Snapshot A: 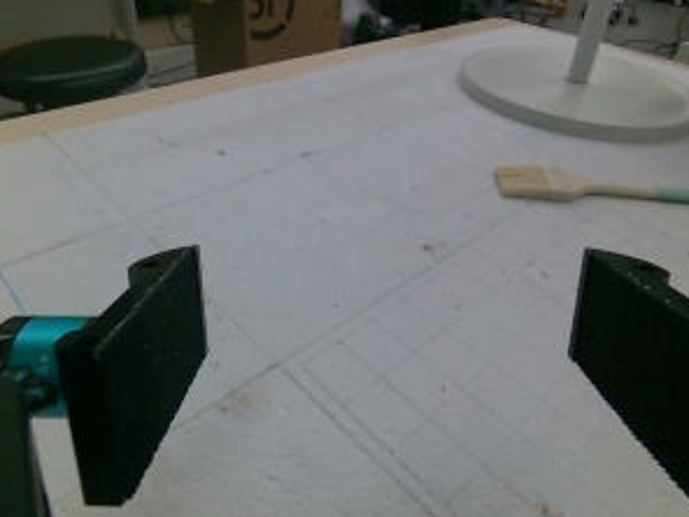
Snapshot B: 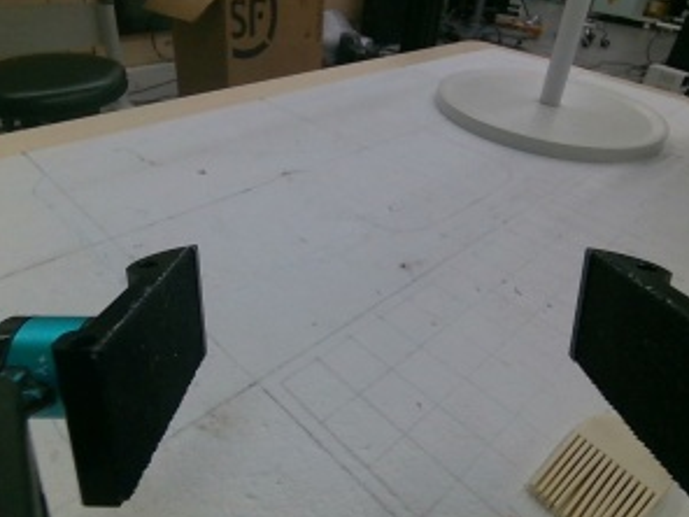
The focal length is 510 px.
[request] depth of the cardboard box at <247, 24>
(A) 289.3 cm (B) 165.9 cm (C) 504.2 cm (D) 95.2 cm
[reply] (B) 165.9 cm
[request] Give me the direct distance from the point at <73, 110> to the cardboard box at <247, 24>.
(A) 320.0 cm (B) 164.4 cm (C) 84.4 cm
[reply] (C) 84.4 cm
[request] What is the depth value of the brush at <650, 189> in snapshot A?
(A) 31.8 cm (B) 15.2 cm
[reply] (A) 31.8 cm
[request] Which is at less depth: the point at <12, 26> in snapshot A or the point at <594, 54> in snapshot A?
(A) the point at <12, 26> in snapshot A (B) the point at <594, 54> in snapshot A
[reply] (B) the point at <594, 54> in snapshot A
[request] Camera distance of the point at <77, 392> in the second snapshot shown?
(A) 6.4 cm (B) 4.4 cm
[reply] (A) 6.4 cm
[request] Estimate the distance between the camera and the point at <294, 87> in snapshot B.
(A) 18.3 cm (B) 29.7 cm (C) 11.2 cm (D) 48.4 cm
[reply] (D) 48.4 cm
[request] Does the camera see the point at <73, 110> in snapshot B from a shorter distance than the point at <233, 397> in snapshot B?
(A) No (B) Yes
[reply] (A) No
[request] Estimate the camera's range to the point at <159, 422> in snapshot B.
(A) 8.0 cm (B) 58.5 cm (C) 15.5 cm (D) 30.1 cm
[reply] (A) 8.0 cm
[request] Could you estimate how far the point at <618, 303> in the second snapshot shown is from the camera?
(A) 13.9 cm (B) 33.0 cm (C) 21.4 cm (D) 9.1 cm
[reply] (D) 9.1 cm
